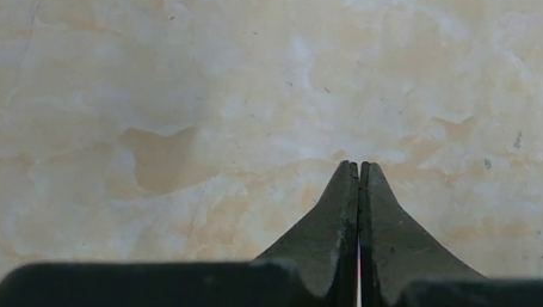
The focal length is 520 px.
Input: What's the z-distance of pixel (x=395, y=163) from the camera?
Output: Around 258 mm.
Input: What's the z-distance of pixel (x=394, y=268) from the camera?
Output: Around 79 mm.
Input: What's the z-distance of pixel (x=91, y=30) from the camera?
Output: Around 228 mm.
